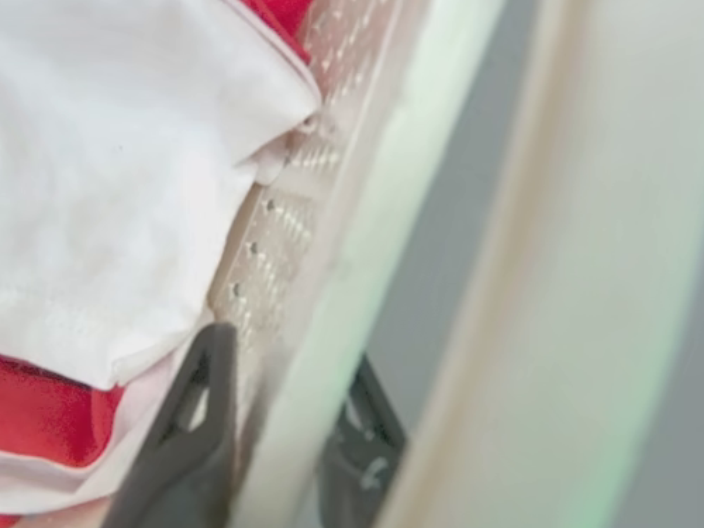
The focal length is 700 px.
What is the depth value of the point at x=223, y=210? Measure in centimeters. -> The range from the camera to the point at x=223, y=210 is 18.0 centimeters.
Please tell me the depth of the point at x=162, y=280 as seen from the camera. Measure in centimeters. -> The z-distance from the camera to the point at x=162, y=280 is 17.9 centimeters.
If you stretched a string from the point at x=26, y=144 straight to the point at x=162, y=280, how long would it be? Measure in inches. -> The actual distance between the point at x=26, y=144 and the point at x=162, y=280 is close to 1.9 inches.
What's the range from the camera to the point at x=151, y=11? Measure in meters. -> From the viewpoint of this photo, the point at x=151, y=11 is 0.167 meters away.
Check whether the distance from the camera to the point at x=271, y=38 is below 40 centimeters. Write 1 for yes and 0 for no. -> 1
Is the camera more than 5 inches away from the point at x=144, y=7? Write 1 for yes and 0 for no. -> 1
